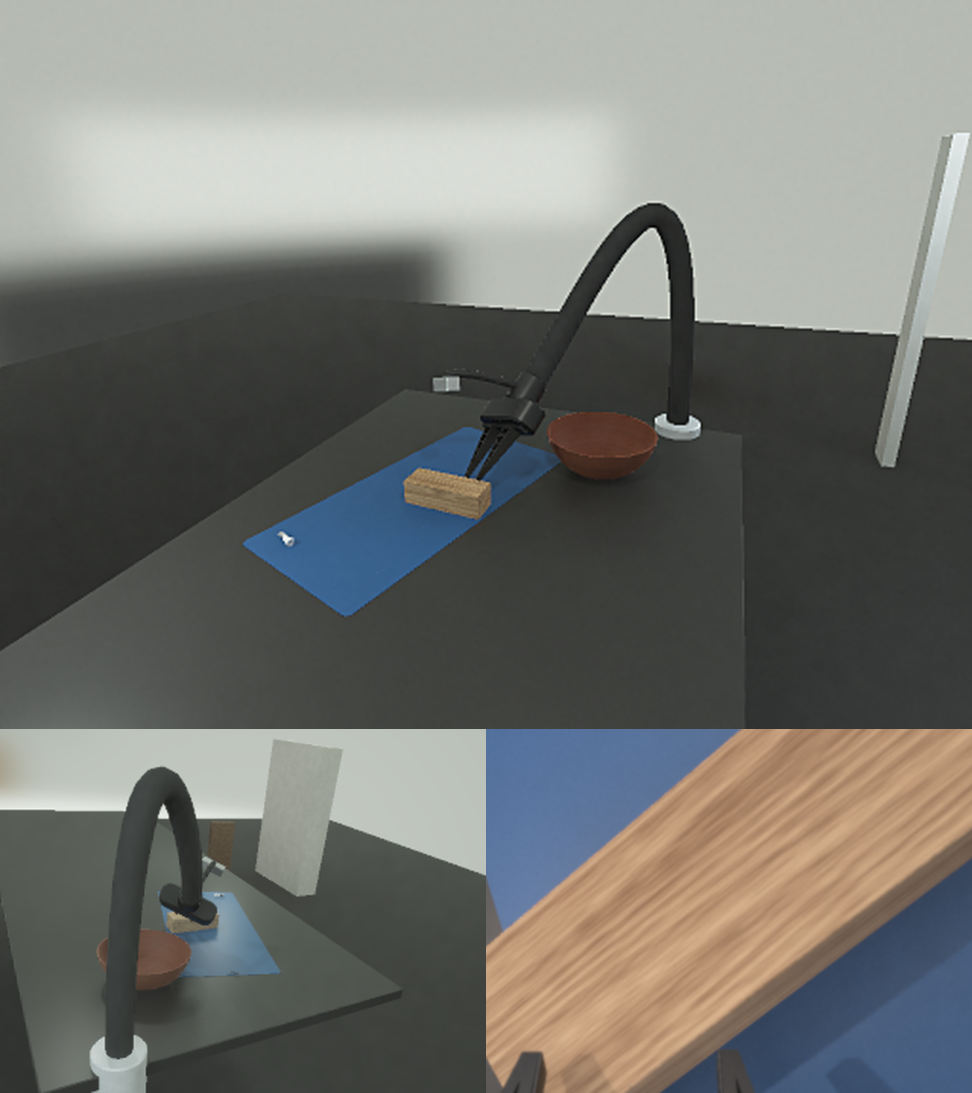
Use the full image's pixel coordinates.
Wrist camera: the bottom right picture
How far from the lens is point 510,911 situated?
201mm

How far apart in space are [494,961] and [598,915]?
2.9cm

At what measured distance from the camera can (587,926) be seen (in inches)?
5.88

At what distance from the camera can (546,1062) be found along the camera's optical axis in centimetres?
14.7

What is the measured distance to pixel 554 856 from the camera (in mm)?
200

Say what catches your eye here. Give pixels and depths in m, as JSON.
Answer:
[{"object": "block", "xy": [751, 877], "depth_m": 0.141}]

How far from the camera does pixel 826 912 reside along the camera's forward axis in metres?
0.136

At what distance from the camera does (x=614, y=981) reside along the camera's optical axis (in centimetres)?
14.6

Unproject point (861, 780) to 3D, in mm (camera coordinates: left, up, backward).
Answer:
(-27, 27, -138)

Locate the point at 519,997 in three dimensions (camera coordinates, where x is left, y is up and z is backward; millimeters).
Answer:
(49, -20, -151)

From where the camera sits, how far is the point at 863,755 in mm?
139

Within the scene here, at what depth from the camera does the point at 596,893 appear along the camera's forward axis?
150 millimetres
